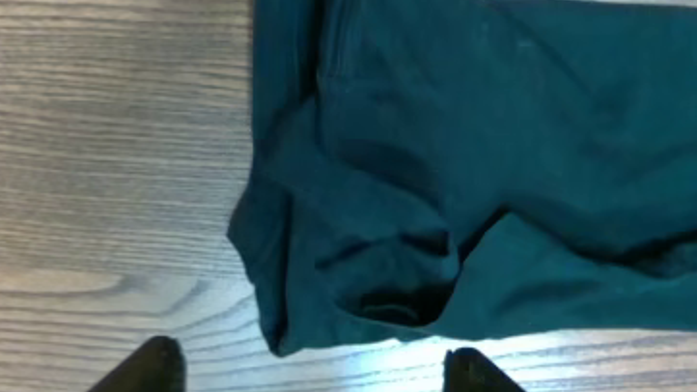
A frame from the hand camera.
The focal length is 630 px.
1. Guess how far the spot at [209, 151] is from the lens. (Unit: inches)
11.4 in.
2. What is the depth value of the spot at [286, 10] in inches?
10.0 in.
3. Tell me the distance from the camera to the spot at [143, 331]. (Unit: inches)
13.1 in.
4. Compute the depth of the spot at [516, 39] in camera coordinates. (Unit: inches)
10.4 in.
